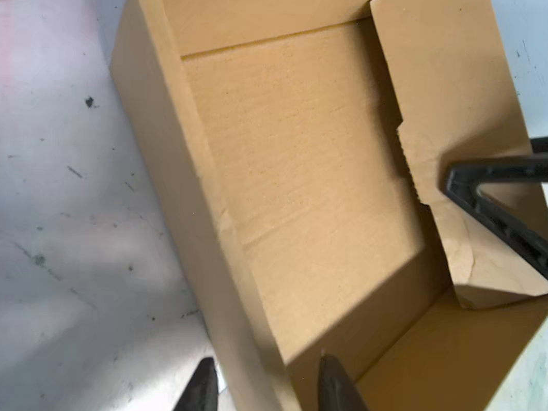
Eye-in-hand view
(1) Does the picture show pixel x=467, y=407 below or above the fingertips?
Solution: Below.
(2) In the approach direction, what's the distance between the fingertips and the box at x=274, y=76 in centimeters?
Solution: About 8.6 centimeters.
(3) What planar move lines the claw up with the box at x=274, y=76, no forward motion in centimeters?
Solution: Right: 0.3 centimeters, up: 5.2 centimeters.
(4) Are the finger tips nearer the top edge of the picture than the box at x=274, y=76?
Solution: No.
